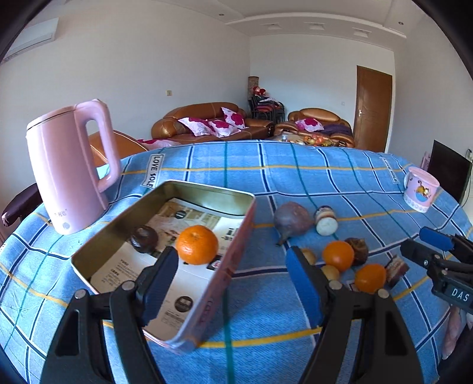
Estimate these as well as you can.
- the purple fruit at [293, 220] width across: 4.4 centimeters.
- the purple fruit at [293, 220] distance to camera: 20.5 centimeters.
